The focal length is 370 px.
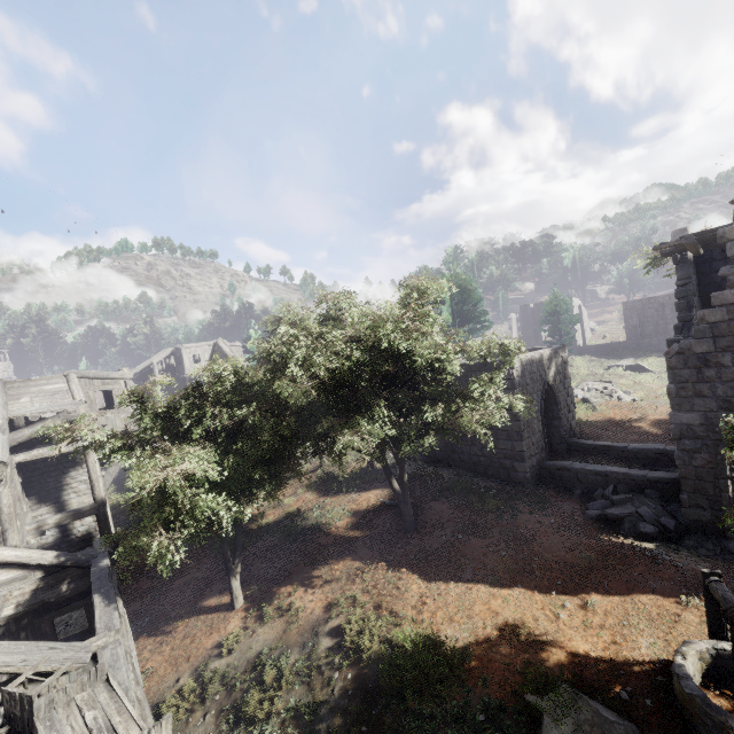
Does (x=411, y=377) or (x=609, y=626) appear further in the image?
(x=411, y=377)

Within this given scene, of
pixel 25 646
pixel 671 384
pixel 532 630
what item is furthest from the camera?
pixel 671 384

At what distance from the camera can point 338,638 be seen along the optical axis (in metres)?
9.07

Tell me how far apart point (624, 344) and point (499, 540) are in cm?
3917

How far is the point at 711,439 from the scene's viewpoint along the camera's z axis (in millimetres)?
10477

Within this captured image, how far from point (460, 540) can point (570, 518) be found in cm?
396

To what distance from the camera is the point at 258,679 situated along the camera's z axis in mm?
8734

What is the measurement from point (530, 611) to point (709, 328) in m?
8.96

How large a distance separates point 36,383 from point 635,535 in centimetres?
2362

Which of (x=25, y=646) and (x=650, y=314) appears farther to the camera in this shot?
(x=650, y=314)

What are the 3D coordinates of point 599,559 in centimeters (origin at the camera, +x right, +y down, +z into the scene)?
(633, 524, 1001)

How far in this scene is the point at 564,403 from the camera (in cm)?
1780

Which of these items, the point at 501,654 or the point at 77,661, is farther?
the point at 501,654

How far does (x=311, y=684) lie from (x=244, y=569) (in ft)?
20.5

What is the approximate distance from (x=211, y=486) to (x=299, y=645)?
184 inches

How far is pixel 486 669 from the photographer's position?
24.5ft

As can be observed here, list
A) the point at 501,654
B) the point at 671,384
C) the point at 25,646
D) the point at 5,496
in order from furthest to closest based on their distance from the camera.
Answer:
the point at 5,496 → the point at 671,384 → the point at 501,654 → the point at 25,646

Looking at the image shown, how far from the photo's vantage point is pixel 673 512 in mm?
11531

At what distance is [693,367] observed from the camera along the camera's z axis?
34.7 ft

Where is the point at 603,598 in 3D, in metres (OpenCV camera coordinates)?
(5.67, 5.53, 8.79)

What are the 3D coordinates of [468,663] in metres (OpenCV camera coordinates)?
(2.11, 6.16, 7.63)

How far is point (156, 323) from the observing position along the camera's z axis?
74.6m

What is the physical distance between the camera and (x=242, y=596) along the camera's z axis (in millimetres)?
11711
